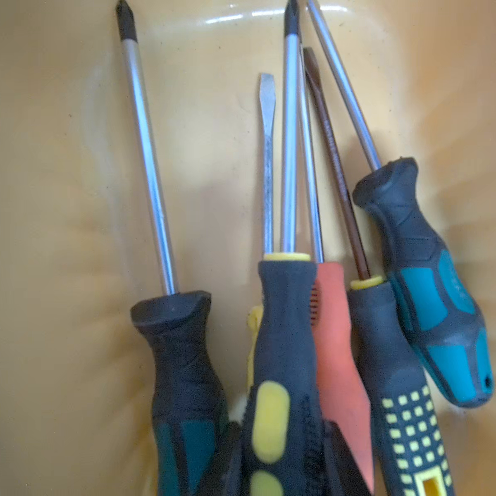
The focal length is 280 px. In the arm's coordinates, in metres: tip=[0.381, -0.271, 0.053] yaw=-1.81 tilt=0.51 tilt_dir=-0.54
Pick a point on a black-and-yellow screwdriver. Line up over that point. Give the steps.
Black-and-yellow screwdriver: at (284, 343)
Spot straight below the gripper: (279, 425)
Error right in the image ≈ 0.000 m
Error up in the image ≈ 0.028 m
Image right, in the arm's axes = (cos(yaw), sin(yaw)) = (cos(-1.81), sin(-1.81)) = (-0.237, -0.972)
Image up, in the arm's axes = (-sin(yaw), cos(yaw)) = (0.972, -0.237)
Move = error right × image right + error up × image up = 0.000 × (-0.237, -0.972) + 0.028 × (0.972, -0.237) = (0.027, -0.007) m
New position = tip + move = (0.381, -0.271) + (0.027, -0.007) = (0.408, -0.278) m
Distance to move = √(0.027² + (-0.007)²) = 0.028 m
Lined up to begin with (within 0.02 m)? 0.028 ≥ 0.02, so no
